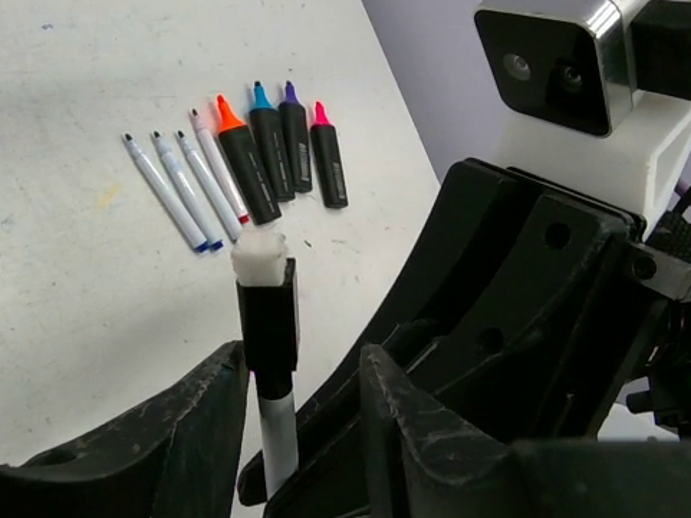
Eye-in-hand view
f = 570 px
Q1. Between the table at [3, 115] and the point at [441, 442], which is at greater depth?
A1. It would be the table at [3, 115].

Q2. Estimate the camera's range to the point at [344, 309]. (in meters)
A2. Looks like 0.480 m.

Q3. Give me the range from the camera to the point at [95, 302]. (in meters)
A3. Looks like 0.309 m.

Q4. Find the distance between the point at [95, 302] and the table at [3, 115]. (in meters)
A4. Close to 0.111 m.

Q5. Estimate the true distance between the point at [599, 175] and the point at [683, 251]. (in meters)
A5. It comes to 0.045 m.

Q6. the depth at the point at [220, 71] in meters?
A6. I'd say 0.443 m.

